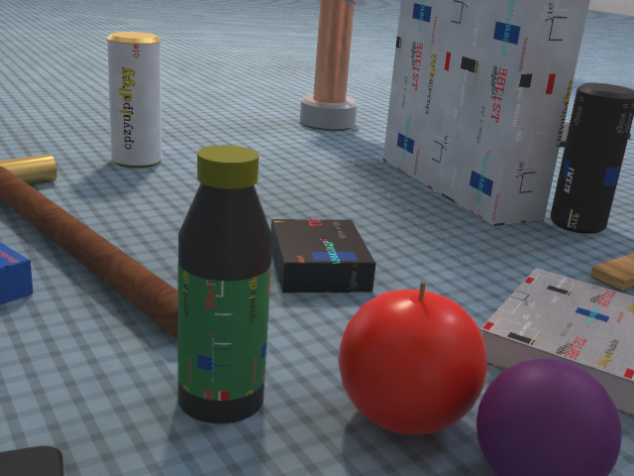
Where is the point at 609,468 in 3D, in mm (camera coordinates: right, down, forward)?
(133, 105, 334)

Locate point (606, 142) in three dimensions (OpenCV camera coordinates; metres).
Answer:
(0.260, -0.086, 0.661)

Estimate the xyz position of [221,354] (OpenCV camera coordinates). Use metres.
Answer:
(-0.049, 0.060, 0.377)

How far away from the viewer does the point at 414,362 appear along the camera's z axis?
359 millimetres

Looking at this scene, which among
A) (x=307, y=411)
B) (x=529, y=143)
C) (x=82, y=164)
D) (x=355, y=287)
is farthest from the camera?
(x=82, y=164)

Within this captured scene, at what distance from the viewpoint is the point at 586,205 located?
68.5 cm

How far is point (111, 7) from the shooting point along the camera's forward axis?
2.074m

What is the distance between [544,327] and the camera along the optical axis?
1.555 feet

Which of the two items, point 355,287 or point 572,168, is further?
point 572,168

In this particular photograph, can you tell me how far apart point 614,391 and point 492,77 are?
342 millimetres

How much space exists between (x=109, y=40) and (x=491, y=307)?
0.459 meters

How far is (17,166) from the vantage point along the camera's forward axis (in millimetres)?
686

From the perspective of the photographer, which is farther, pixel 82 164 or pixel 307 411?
pixel 82 164

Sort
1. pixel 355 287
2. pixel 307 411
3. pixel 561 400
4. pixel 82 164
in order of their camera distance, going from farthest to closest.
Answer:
pixel 82 164, pixel 355 287, pixel 307 411, pixel 561 400

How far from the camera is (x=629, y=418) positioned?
42.6cm

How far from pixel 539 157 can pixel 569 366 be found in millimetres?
378

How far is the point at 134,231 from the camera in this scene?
2.045 feet

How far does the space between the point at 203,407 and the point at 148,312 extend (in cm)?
10.7

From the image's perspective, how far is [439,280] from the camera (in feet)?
1.903

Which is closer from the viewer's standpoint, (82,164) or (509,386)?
(509,386)

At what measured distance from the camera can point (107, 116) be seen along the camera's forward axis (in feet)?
3.171

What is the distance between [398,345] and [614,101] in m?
0.399

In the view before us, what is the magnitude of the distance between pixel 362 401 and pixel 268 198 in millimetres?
374
